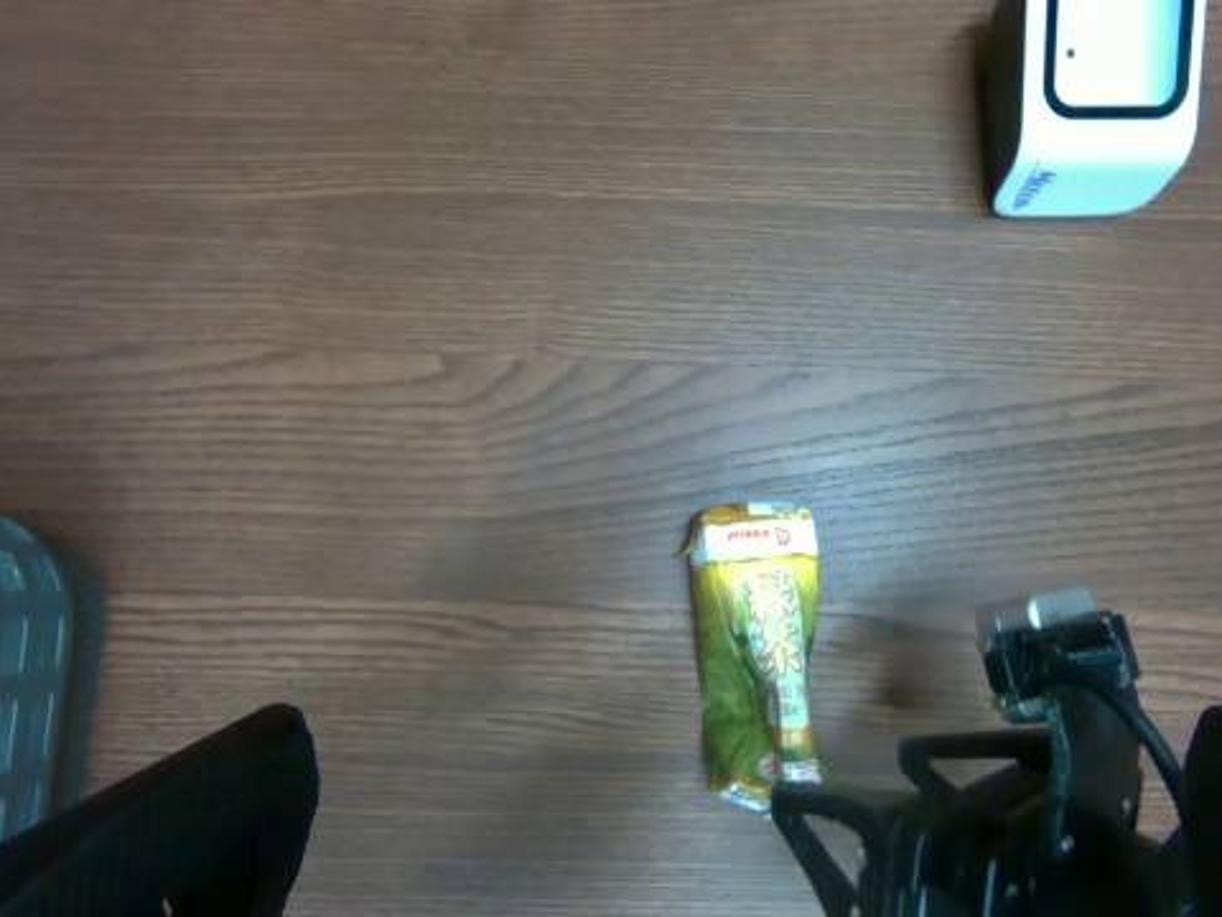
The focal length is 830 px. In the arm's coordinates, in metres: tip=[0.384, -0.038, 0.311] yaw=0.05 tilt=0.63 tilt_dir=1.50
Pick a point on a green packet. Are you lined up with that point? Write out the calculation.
Green packet: at (757, 564)
Where the gripper would land if lowered vertically: (674, 636)
Error right in the picture ≈ 0.036 m
Error up in the picture ≈ 0.034 m
Picture right, in the arm's axes = (cos(yaw), sin(yaw)) = (cos(0.05), sin(0.05)) = (0.999, 0.050)
Picture up, in the arm's axes = (-sin(yaw), cos(yaw)) = (-0.050, 0.999)
Move = error right * picture right + error up * picture up = 0.036 * (0.999, 0.050) + 0.034 * (-0.050, 0.999) = (0.034, 0.036) m
New position = tip + move = (0.384, -0.038) + (0.034, 0.036) = (0.418, -0.002) m
Length of the move = sqrt(0.034^2 + 0.036^2) = 0.050 m
Lined up (within 0.02 m)? 0.050 >= 0.02, so no
